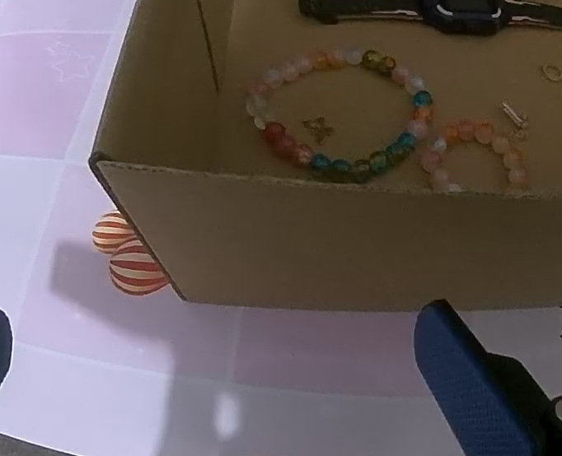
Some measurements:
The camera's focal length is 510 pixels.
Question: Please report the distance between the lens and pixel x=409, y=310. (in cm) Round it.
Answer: I'd estimate 21cm.

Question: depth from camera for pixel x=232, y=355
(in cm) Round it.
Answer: About 20cm from the camera.

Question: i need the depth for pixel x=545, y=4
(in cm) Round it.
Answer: 29cm from the camera.

